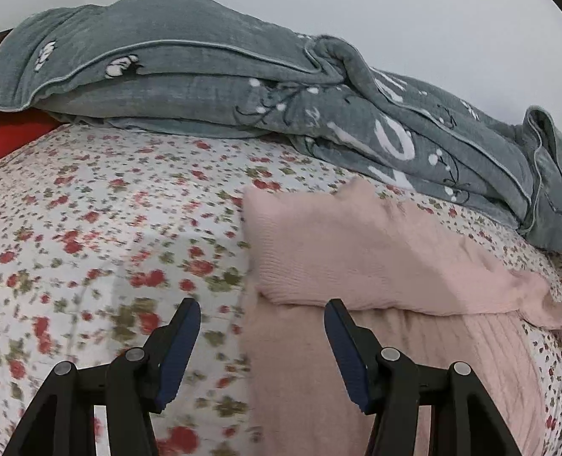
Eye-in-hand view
(1) the pink knit sweater located at column 372, row 256 or the point at column 311, row 59 nearer to camera
Use a full sentence.
Solution: The pink knit sweater located at column 372, row 256 is in front.
(2) what is distance of the grey quilt located at column 223, row 83 to the camera
Answer in cm. Tell me briefly.
Solution: Approximately 38.5 centimeters.
(3) How far is the floral bedsheet located at column 76, row 239 from where the picture was taken (cm)? Tell me briefly.
Solution: Depth: 21.3 centimeters.
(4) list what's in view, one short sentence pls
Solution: A pink garment, a patterned sheet, a bunched-up grey-blue quilt, a bit of something red at the left edge, and two black gripper jaws.
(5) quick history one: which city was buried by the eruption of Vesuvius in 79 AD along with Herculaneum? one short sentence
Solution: Pompeii was buried by that eruption.
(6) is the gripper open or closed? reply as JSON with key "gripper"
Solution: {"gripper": "open"}
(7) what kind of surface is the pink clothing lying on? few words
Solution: a floral-print bedsheet
